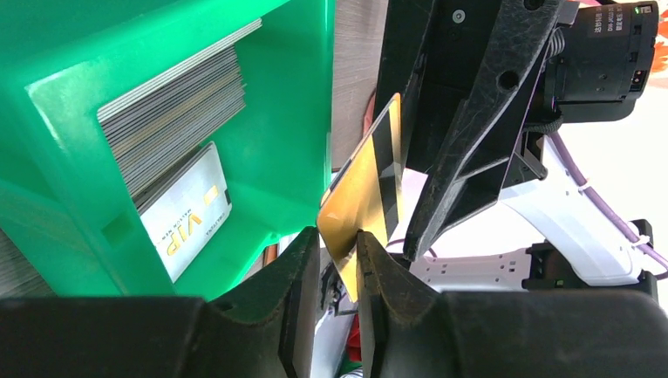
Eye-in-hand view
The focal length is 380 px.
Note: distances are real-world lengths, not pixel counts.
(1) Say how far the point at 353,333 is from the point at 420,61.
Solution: about 0.965 m
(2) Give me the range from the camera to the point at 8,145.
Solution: about 0.076 m
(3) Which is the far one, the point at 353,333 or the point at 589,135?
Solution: the point at 353,333
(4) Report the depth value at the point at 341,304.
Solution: about 0.676 m
